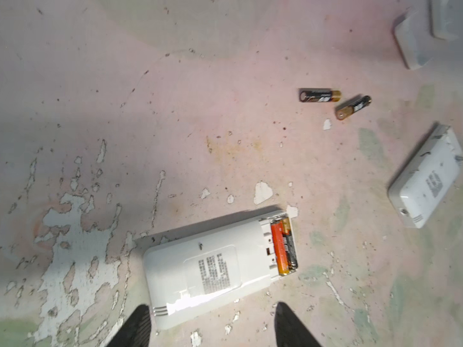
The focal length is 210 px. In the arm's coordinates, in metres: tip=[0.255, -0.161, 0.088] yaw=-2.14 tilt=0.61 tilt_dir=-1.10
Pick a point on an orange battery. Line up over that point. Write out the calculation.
Orange battery: at (278, 248)
Going straight down, the gripper lands at: (178, 269)
Gap right in the image ~ 0.086 m
Gap up in the image ~ 0.008 m
Image right, in the arm's axes = (cos(yaw), sin(yaw)) = (cos(-2.14), sin(-2.14)) = (-0.539, -0.842)
Image up, in the arm's axes = (-sin(yaw), cos(yaw)) = (0.842, -0.539)
Move = gap right * image right + gap up * image up = 0.086 * (-0.539, -0.842) + 0.008 * (0.842, -0.539) = (-0.040, -0.077) m
Target = tip + move = (0.255, -0.161) + (-0.040, -0.077) = (0.215, -0.238) m
Distance to move = sqrt((-0.040)**2 + (-0.077)**2) = 0.087 m
Already lined up (within 0.02 m)? 0.087 >= 0.02, so no
